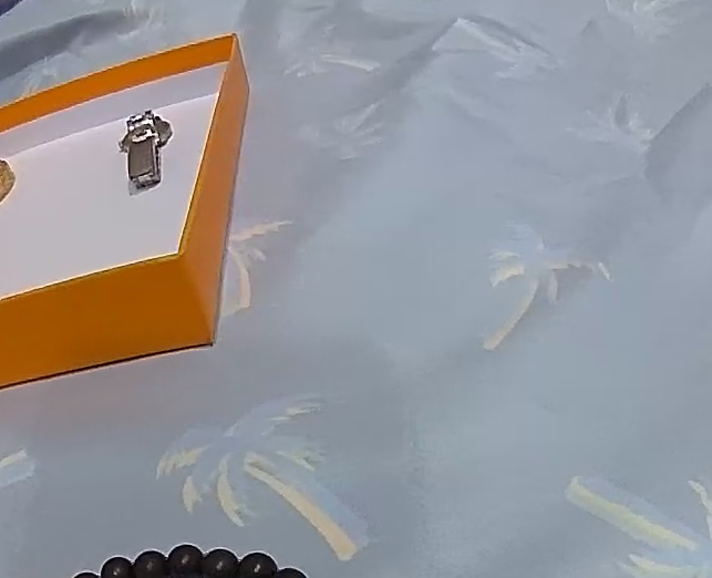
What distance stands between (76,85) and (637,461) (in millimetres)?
327

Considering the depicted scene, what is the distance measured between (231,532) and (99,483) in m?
0.04

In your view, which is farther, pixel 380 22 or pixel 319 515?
pixel 380 22

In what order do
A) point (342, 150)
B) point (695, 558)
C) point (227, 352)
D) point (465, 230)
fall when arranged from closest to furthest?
1. point (695, 558)
2. point (227, 352)
3. point (465, 230)
4. point (342, 150)

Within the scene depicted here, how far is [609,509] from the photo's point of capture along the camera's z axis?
0.13 metres

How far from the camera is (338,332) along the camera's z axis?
18.8 centimetres

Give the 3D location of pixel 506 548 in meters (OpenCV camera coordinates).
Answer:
(0.031, 0.051, 0.127)

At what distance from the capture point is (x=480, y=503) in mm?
137

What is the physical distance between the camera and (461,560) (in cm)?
12.7

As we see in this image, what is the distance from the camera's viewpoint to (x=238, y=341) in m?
0.19

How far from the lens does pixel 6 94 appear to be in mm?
410

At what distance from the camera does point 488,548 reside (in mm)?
128

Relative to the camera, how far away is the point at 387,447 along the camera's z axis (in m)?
0.15

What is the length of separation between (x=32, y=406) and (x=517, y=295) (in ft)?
0.47

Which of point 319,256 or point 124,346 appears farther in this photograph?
point 319,256

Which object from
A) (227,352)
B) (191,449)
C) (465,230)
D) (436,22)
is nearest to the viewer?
(191,449)

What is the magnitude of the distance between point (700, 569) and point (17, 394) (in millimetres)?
190

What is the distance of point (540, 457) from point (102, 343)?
124 millimetres

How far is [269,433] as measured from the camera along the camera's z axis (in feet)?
0.53

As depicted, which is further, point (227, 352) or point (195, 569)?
point (227, 352)

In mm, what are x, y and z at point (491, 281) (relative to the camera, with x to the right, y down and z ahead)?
(38, -3, 194)

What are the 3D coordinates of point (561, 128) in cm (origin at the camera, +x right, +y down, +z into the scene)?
(7.9, -6.6, 25.8)

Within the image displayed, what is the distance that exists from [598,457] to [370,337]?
6.9 cm
